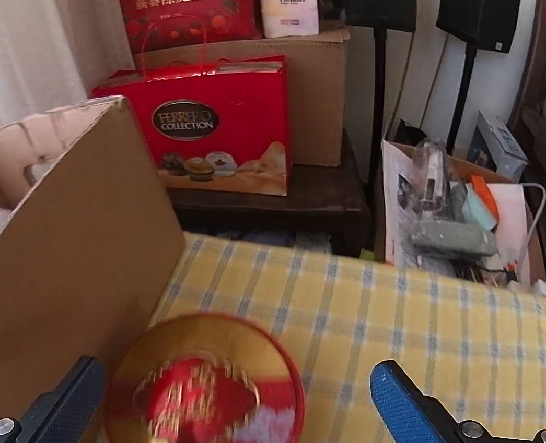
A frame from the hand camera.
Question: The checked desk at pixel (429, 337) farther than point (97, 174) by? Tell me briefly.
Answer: The checked desk at pixel (429, 337) is 2.1 inches farther back.

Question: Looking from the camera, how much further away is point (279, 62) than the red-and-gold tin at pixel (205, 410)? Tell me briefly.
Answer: 12.4 inches, approximately.

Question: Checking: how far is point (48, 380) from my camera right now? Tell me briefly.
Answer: Maybe 4.8 inches.

